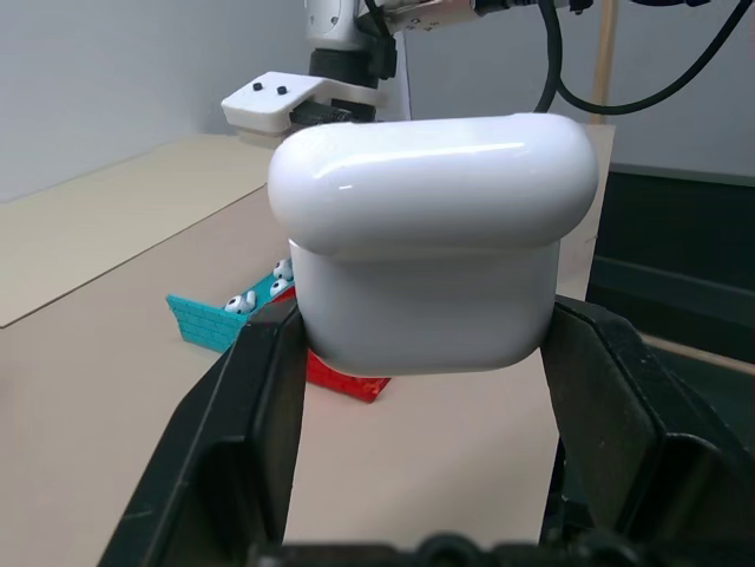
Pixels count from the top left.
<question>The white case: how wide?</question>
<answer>4.6 cm</answer>
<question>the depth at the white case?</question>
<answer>7.0 cm</answer>
